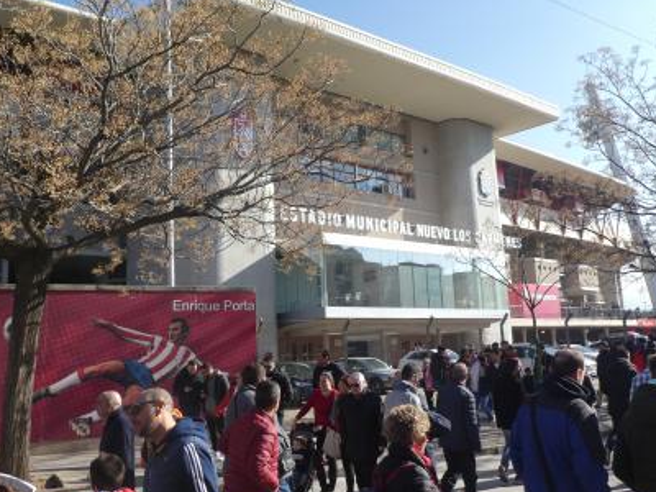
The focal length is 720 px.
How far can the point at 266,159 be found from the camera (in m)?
14.5

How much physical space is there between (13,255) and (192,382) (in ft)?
12.1

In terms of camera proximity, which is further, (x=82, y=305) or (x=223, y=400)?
(x=82, y=305)

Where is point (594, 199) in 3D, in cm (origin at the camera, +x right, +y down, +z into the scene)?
(749, -131, 1991)

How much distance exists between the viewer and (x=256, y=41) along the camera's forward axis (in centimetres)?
1520

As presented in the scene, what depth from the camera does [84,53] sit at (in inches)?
522

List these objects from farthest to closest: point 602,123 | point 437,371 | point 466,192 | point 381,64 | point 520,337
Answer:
point 520,337, point 466,192, point 381,64, point 602,123, point 437,371

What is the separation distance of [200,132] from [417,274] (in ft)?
80.2

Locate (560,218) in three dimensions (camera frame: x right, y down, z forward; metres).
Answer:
(6.81, -0.80, 20.86)

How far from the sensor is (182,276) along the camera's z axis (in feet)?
101

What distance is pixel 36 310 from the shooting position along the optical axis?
35.9 feet

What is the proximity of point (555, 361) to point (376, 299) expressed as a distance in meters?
30.5

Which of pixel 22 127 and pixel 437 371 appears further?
pixel 437 371

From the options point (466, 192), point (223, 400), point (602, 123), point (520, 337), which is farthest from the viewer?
point (520, 337)

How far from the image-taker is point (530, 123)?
155 feet

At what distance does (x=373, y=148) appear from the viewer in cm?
2163

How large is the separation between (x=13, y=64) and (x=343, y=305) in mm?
20268

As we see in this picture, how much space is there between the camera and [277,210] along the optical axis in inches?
607

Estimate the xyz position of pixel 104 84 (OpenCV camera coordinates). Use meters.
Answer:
(-3.28, -2.38, 10.62)

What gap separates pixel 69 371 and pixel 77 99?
569 centimetres

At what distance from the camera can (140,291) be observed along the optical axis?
16236 mm

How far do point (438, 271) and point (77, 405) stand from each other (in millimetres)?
25184

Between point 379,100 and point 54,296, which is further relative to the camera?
point 379,100
